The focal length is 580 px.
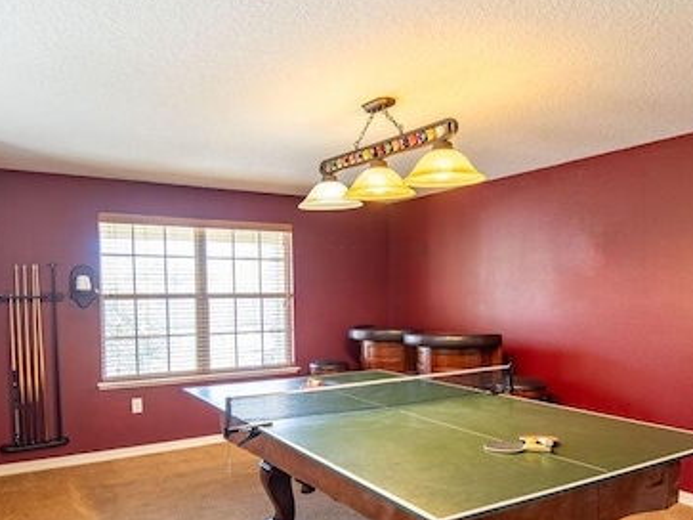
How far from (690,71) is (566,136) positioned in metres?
1.04

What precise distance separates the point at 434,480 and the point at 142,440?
3.61 metres

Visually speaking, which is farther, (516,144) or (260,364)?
(260,364)

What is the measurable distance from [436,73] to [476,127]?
35.8 inches

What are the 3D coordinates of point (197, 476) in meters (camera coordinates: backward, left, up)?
(-3.98, 1.06, -1.55)

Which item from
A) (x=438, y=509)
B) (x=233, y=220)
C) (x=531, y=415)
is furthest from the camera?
(x=233, y=220)

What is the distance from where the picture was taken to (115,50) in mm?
2426

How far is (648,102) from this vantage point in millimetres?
3063

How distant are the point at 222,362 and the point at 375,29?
3.60 meters

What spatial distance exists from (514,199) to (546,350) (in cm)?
125

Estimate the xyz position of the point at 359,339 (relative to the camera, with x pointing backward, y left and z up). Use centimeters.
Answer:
(-521, -13, -73)

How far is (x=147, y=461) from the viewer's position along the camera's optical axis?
439 centimetres

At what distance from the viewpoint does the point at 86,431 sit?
4.44 meters

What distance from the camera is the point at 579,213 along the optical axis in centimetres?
425

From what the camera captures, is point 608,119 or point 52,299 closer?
point 608,119

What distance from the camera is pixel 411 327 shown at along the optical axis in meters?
5.80

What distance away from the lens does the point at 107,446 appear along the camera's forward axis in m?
4.50

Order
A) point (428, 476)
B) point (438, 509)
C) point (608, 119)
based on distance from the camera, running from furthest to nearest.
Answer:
point (608, 119)
point (428, 476)
point (438, 509)

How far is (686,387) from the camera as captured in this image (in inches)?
140

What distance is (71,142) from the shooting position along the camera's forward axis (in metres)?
3.75

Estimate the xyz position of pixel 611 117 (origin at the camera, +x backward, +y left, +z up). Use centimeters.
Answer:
(-331, -148, 78)

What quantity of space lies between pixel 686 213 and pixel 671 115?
68 cm

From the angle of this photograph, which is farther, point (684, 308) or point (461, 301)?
point (461, 301)
